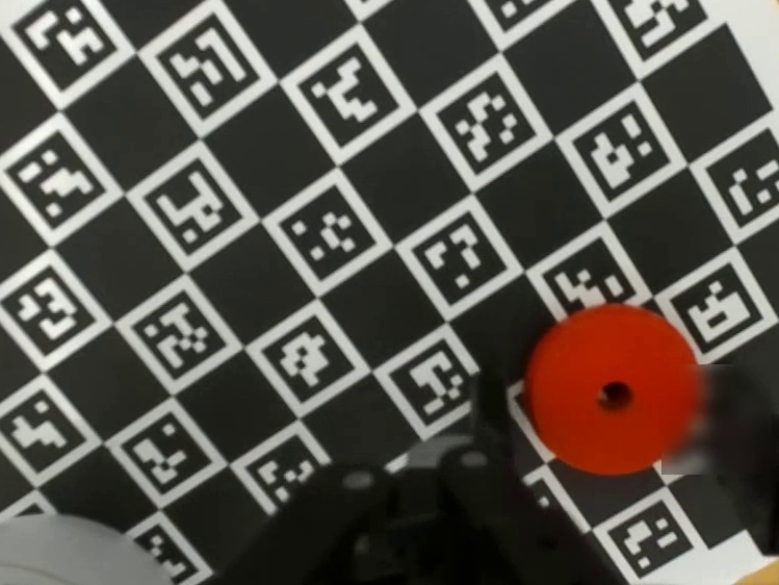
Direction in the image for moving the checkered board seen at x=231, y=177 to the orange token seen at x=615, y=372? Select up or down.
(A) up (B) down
B
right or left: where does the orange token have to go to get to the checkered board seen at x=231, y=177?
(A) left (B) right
A
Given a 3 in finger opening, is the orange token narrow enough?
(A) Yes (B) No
A
